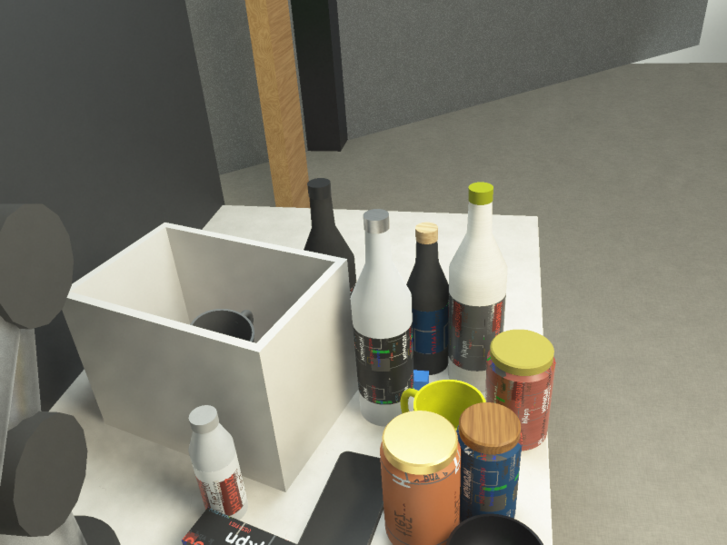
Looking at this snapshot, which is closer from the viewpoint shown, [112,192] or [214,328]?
[214,328]

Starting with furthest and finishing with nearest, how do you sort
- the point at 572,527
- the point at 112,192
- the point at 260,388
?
the point at 572,527
the point at 112,192
the point at 260,388

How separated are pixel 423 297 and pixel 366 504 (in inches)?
11.01

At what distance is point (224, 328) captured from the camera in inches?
33.44

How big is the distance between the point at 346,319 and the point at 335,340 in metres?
0.034

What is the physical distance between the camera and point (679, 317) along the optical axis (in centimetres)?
216.3

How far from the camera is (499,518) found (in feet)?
2.292

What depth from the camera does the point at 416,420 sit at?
68.4 cm

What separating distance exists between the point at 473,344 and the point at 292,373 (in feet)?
0.861

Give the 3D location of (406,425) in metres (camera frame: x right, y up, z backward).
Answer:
(0.045, -0.159, -0.678)

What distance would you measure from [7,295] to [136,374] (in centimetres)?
30.2

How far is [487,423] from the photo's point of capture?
0.679 m

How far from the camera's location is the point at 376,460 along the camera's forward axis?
0.819m

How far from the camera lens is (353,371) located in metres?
0.917

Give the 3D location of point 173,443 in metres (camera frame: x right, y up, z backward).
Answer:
(-0.251, -0.226, -0.859)

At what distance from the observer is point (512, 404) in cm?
78.2

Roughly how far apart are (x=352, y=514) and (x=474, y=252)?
348 mm

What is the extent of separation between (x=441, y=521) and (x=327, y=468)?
19.3cm

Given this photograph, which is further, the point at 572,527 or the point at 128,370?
the point at 572,527

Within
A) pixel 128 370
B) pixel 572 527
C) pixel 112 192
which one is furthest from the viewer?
pixel 572 527

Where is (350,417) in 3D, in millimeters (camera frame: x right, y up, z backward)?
(-18, -200, -897)

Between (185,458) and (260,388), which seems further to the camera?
(185,458)

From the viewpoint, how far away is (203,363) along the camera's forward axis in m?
0.735
